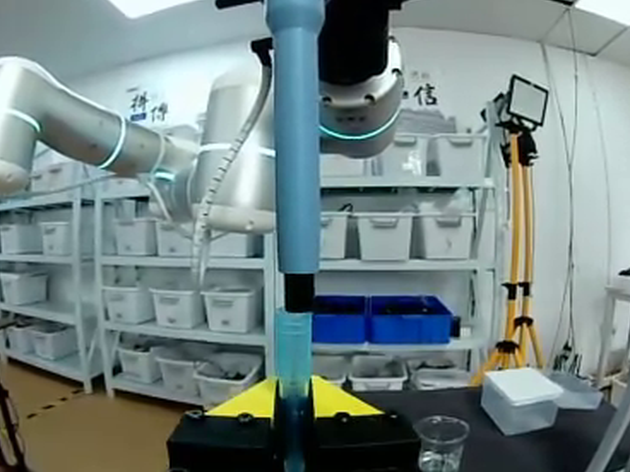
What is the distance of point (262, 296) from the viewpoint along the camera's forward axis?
2.091 metres

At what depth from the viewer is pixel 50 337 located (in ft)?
7.005

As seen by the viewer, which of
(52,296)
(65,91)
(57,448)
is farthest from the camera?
(52,296)

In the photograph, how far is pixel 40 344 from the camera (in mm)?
2137

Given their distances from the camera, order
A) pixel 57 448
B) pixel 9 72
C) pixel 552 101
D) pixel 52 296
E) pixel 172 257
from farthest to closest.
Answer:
pixel 52 296 → pixel 552 101 → pixel 172 257 → pixel 57 448 → pixel 9 72

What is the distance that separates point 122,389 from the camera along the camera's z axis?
198.5cm

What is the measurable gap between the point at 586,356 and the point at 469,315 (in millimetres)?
1144

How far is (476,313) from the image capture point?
2.123 meters

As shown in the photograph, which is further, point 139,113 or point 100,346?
point 139,113

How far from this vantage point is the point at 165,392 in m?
1.912

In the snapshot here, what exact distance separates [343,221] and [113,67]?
2.588 m

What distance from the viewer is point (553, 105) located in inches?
85.66

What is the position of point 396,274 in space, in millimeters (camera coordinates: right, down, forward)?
(530, 247, 2304)

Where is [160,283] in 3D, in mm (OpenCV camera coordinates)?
(-1123, 337, 2439)

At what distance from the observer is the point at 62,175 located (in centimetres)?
209.5

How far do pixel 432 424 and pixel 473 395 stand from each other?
29.2 cm

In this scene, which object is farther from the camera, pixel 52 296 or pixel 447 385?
pixel 52 296

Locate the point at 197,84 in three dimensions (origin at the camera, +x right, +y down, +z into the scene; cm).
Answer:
(-89.2, -118.1, 251.8)

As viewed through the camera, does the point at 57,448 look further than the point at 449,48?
No

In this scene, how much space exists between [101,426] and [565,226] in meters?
3.275

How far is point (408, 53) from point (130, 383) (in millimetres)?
2968

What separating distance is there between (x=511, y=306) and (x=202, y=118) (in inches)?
76.40

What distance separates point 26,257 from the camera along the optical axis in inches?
81.55
